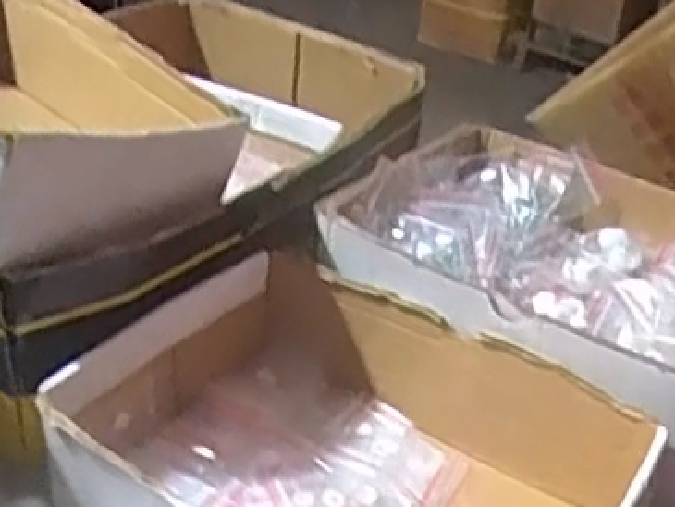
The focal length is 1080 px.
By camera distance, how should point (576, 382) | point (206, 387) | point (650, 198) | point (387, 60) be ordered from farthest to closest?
point (387, 60) > point (650, 198) > point (206, 387) > point (576, 382)

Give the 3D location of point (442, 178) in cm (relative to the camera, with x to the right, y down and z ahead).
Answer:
(6.4, -4.5, 64.8)

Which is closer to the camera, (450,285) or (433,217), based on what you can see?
(450,285)

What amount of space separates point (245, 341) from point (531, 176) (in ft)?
0.685

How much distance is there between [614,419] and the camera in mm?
495

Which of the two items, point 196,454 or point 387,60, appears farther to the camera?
point 387,60

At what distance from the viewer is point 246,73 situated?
81.6 cm

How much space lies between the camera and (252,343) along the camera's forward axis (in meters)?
0.584

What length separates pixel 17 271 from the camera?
19.03 inches

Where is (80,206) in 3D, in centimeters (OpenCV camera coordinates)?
(-12.2, -2.3, 52.4)

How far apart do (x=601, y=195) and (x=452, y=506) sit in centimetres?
23.2

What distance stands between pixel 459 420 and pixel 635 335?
10.7 centimetres

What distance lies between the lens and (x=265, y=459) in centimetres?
53.2

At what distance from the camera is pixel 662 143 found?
0.692 meters

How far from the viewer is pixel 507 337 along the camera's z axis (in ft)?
1.721

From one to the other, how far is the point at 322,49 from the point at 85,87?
18.4 centimetres

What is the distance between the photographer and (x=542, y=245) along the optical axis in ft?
2.060

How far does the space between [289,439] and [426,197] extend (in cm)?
17.0

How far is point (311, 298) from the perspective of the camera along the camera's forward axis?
22.94 inches

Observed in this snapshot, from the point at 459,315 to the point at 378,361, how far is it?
0.198ft

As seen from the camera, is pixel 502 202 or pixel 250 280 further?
pixel 502 202

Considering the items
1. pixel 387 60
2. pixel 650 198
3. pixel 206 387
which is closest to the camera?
pixel 206 387

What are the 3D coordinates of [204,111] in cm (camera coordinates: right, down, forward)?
(-7.2, -7.7, 58.9)
